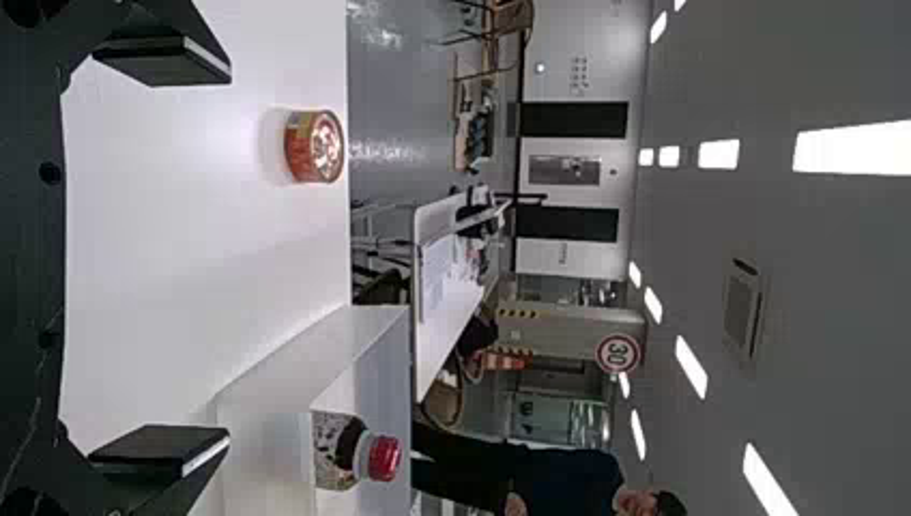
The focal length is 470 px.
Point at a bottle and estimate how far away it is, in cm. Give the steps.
Position in the image: (355, 456)
Edges: (356, 418), (356, 482)
Size in the image = 482 - 418 = 64 px
True size: about 5.5 cm
Depth = focal length * true size / size in the image = 470 * 5.5 / 64 = 40.4 cm
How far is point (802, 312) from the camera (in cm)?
319.7
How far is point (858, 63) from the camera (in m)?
2.82
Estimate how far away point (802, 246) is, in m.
3.25
